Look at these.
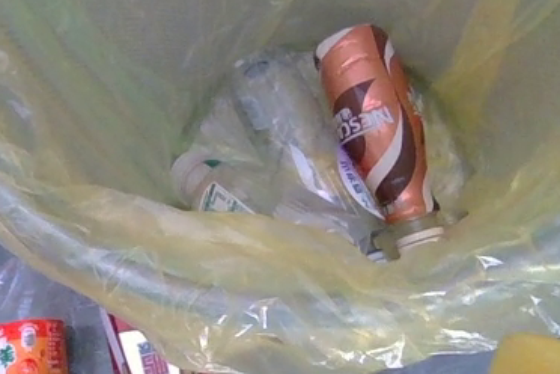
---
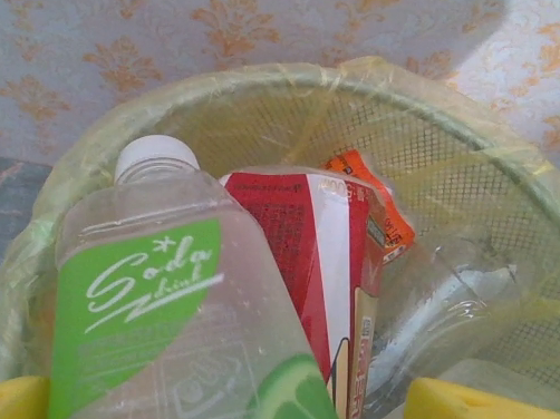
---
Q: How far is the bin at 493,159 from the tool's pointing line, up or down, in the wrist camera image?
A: Up 1.4 cm
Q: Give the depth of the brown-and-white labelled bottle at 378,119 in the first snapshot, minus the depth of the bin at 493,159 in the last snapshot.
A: 18.5 cm
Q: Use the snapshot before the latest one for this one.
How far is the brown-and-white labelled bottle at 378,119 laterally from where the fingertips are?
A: Right 12.1 cm
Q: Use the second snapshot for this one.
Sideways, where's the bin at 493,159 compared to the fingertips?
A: Right 12.5 cm
